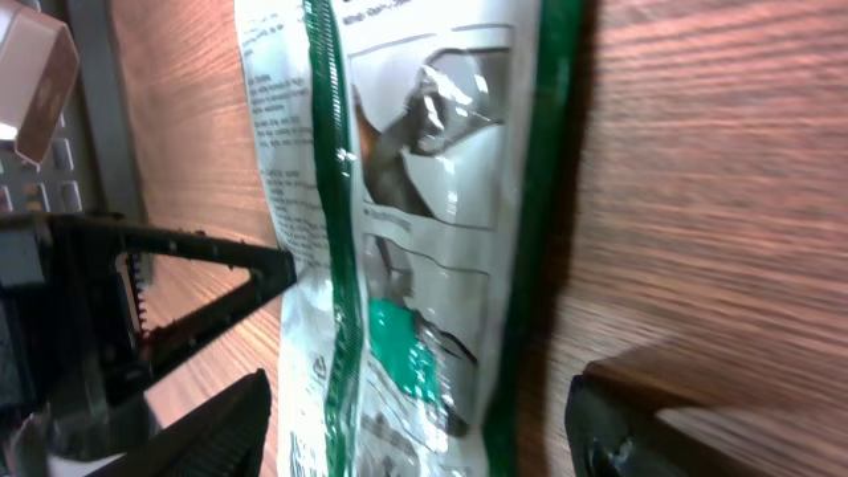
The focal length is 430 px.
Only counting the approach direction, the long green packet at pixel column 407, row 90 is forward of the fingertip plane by 30 millimetres.
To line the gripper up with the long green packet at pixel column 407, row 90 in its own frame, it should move 3 millimetres to the left and 61 millimetres up.
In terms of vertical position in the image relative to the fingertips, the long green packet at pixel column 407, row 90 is further up.
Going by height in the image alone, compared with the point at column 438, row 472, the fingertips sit higher.
